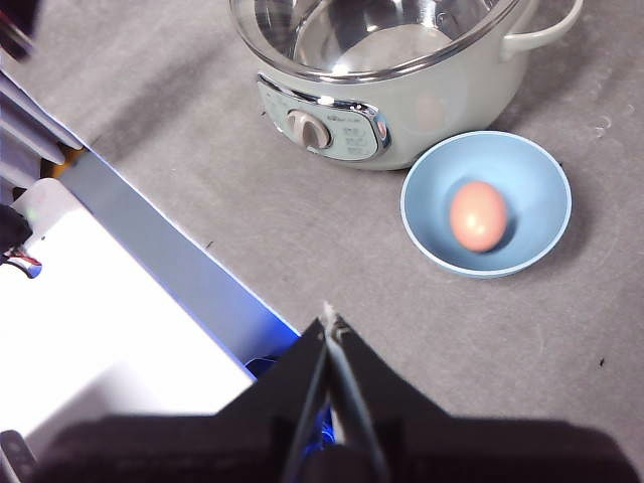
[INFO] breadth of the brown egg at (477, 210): 0.042 m.
